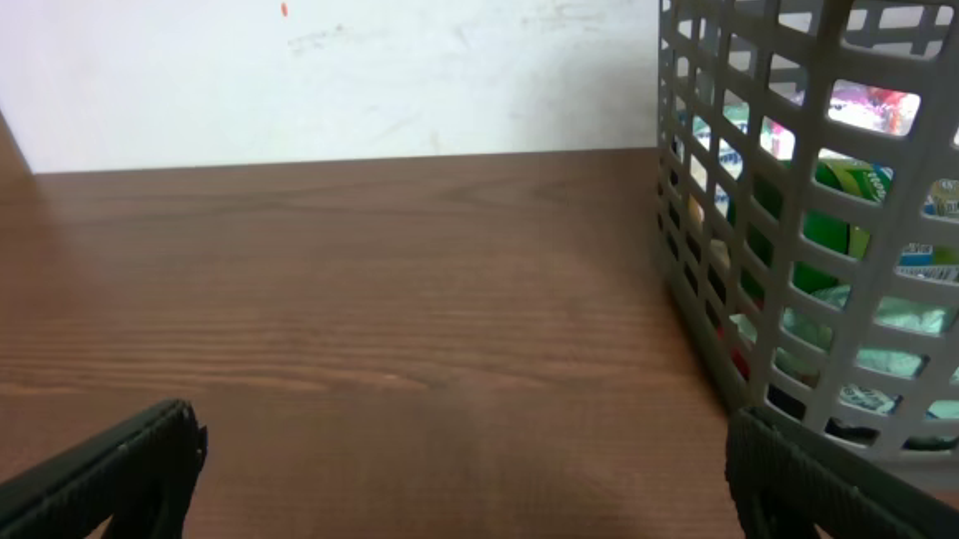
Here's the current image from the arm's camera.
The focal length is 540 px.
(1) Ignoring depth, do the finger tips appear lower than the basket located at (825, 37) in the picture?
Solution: yes
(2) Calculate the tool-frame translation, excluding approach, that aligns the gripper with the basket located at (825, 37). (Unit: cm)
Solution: 10.8 centimeters to the right; 5.8 centimeters up
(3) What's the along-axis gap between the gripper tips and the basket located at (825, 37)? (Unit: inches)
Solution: approximately 3.8 inches
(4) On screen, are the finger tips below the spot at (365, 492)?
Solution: no
